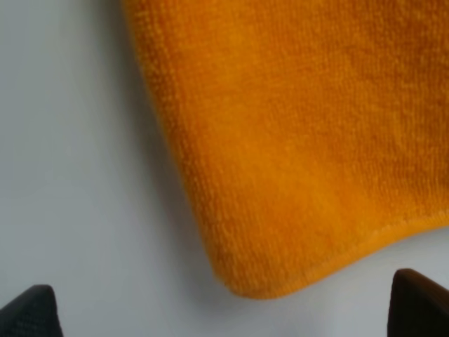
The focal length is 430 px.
jaw tips to the cloth at (301, 126) forward along the tool axis	0.6 inches
sideways and up-down gripper shift to the cloth at (301, 126)	right 0.8 inches / up 1.5 inches
